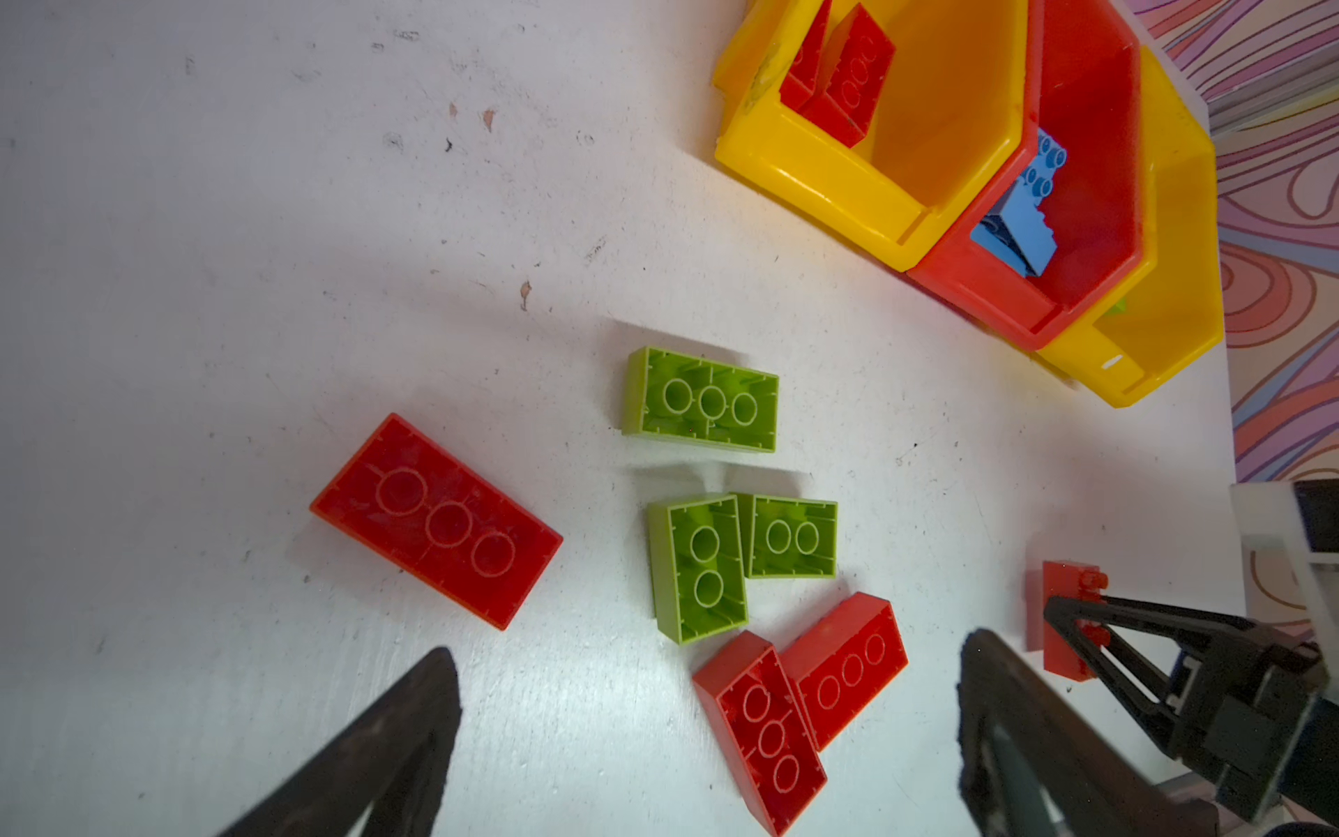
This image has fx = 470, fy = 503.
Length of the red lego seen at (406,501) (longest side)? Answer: 6.4 cm, roughly.
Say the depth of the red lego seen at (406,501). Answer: The depth is 13.9 cm.
